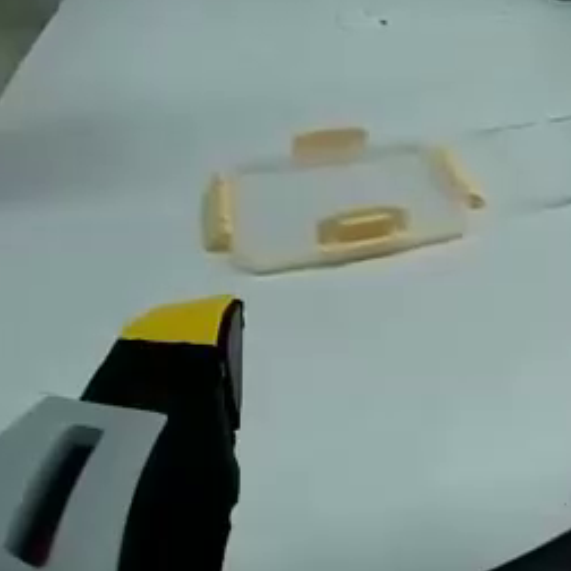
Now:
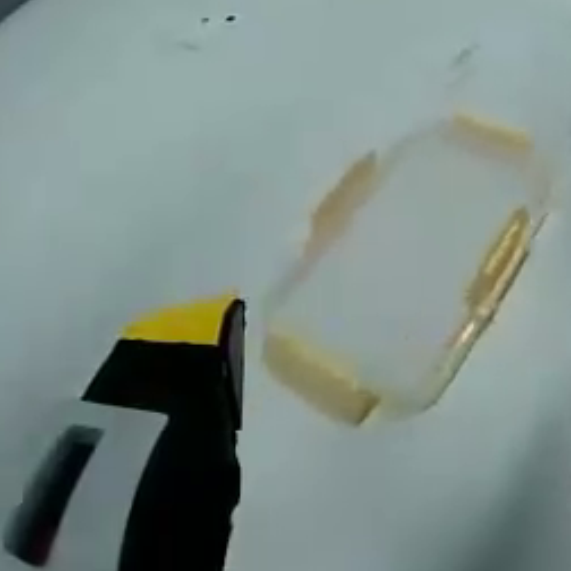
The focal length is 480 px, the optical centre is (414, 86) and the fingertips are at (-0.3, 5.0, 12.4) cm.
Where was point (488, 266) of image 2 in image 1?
[344, 221]
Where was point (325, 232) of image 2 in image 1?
[300, 157]
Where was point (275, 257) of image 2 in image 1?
[261, 156]
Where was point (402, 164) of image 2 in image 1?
[383, 160]
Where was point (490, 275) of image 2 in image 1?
[344, 230]
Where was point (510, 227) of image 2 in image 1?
[381, 213]
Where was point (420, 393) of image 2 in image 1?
[257, 265]
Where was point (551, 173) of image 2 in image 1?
[473, 224]
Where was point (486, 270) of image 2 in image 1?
[340, 222]
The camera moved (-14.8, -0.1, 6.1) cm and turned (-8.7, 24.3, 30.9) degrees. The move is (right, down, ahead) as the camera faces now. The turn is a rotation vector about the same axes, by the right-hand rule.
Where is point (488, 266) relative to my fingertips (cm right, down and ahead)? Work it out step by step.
In image 1: (344, 221)
Lens distortion: small
Corrected for the turn = (344, 221) rotated by (8.7, -24.3, -30.9) degrees = (200, 235)
Shift in x = 200 − 488 = -288 px
Pixels from centre = 200 − 414 = -214 px
Depth = (focal length × move right − pixels from centre × move ahead) / shift = (480 × (-14.8) − (-214) × 6.1) / (-288) = (-7104 − (-1305.4)) / (-288) = -5798.6 / (-288) = 20.1 cm
Right of the camera ≈ 3.3 cm
Down from the camera ≈ 8.0 cm
Offset = (right, down, depth) − fingertips = (3.3, 8.0, 20.1) − (-0.3, 5.0, 12.4) = (3.6, 3.0, 7.7) cm
Between the fingers? no
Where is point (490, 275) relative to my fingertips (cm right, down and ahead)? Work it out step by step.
In image 1: (344, 230)
Lens distortion: significant, but it mostly cancels in the depth
Corrected for the turn = (344, 230) rotated by (8.7, -24.3, -30.9) degrees = (205, 242)
Shift in x = 205 − 490 = -285 px
Pixels from centre = 205 − 414 = -209 px
Depth = (focal length × move right − pixels from centre × move ahead) / shift = (480 × (-14.8) − (-209) × 6.1) / (-285) = (-7104 − (-1274.9)) / (-285) = -5829.1 / (-285) = 20.5 cm
Right of the camera ≈ 3.5 cm
Down from the camera ≈ 8.6 cm
Offset = (right, down, depth) − fingertips = (3.5, 8.6, 20.5) − (-0.3, 5.0, 12.4) = (3.8, 3.6, 8.1) cm
Between the fingers? no
